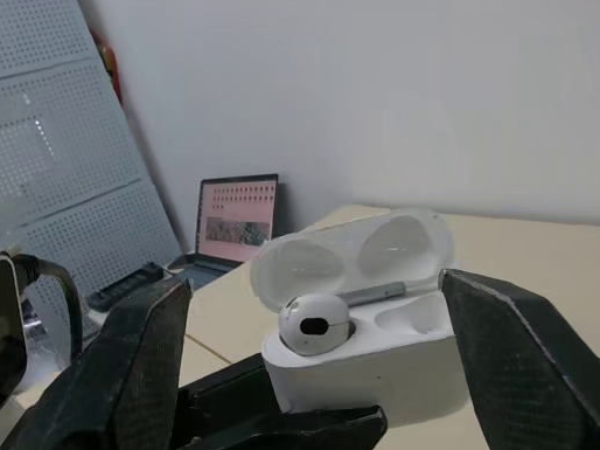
Who's farther from the camera here, the laptop at <236, 220> or the white earbud case at <371, 358>? The laptop.
Who's farther from the camera here, the spot at pixel <327, 441> or the spot at pixel <410, 198>? The spot at pixel <410, 198>.
Who's farther from the camera here, the spot at pixel <506, 309> or the spot at pixel <294, 409>? The spot at pixel <294, 409>.
Depth to the spot at pixel <294, 369>, please. (in m) 0.105 metres.
distance from camera to the spot at pixel <307, 388>, in m? 0.106 metres.
